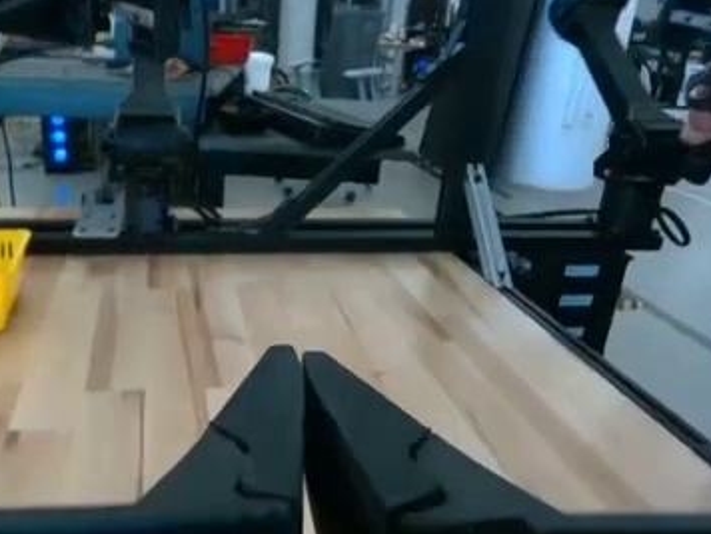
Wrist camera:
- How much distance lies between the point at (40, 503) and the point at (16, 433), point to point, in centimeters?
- Straight line: 7.3 cm.
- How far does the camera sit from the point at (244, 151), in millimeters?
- It's roughly 988 mm from the lens.
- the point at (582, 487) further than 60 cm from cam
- No
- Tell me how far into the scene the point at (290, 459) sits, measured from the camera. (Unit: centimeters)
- Roughly 6.9 cm.
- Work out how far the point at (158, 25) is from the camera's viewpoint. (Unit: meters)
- Around 0.438 m.
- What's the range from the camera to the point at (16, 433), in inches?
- Roughly 15.2 in from the viewpoint.
